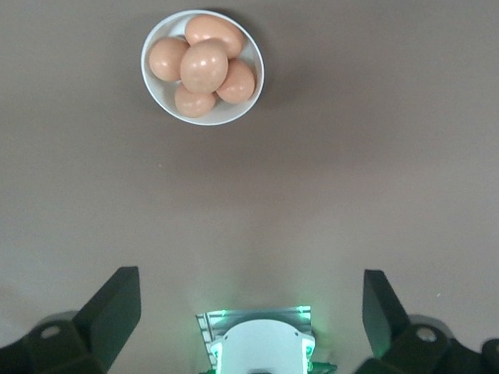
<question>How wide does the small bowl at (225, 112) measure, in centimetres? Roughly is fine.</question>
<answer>12cm</answer>
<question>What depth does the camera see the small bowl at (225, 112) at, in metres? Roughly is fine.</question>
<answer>0.41m</answer>
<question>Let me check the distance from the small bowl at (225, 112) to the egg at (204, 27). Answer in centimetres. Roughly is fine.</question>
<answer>9cm</answer>
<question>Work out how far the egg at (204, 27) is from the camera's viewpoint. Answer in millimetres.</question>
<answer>351mm</answer>
